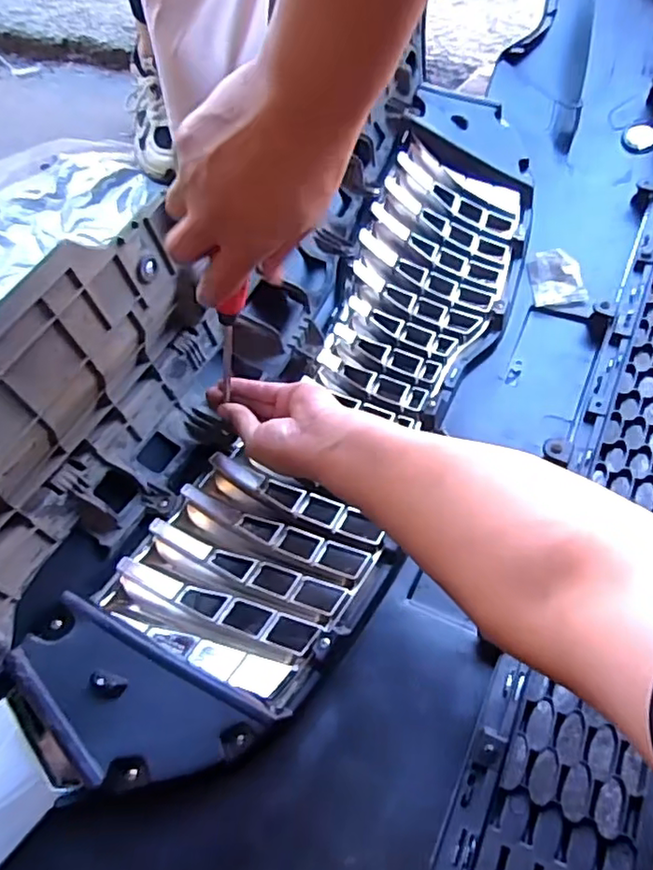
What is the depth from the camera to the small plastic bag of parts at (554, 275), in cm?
75.2
